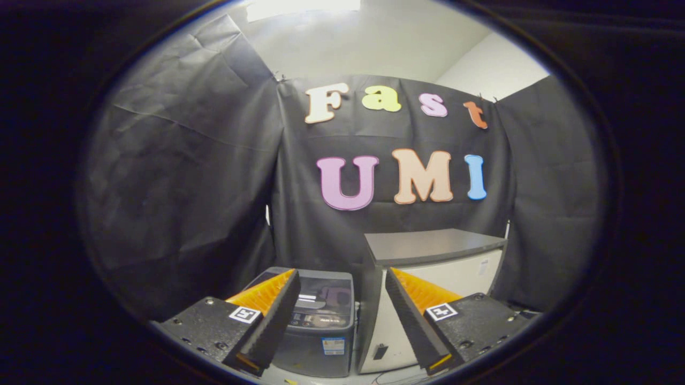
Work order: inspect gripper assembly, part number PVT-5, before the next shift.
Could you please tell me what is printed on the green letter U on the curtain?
The U is purple, with no visible print.

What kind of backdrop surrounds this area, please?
Black fabric curtains.

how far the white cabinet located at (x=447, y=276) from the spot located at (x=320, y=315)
32.8cm

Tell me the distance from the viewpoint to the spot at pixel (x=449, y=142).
75.8cm

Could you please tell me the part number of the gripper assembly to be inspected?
The part number is PVT-5.

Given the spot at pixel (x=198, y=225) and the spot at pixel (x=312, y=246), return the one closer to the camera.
The spot at pixel (x=198, y=225)

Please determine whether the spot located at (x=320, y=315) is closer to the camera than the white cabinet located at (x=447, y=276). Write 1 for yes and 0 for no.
0

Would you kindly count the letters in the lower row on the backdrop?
There are three letters in the lower row.

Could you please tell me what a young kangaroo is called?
A young kangaroo is called a joey.

